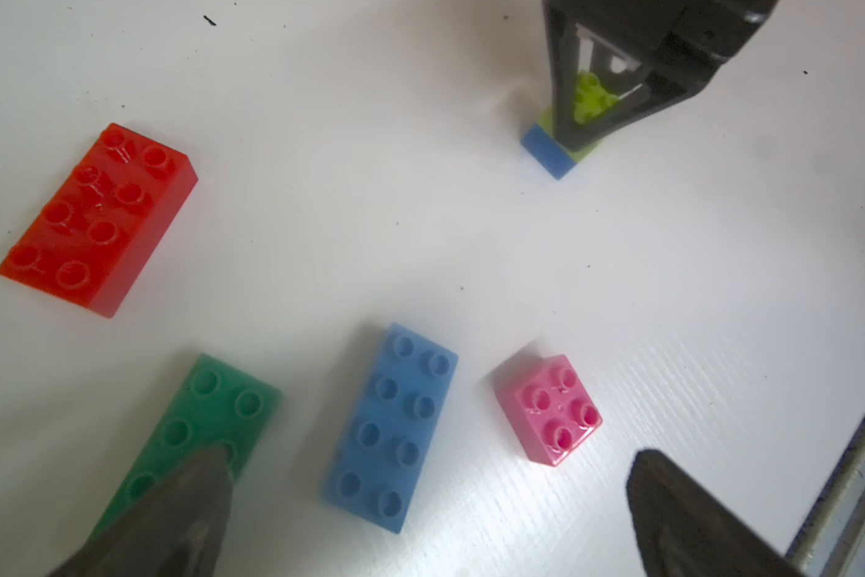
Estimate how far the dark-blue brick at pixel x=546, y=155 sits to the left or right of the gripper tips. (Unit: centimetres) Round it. Roughly 7 cm to the right for the dark-blue brick at pixel x=546, y=155.
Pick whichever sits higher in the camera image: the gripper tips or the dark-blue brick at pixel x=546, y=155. The dark-blue brick at pixel x=546, y=155 is higher in the camera image.
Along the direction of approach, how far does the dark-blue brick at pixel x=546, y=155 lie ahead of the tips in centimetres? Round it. 16 cm in the pointing direction.
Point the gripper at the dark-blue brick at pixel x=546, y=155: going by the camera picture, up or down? Looks like up.
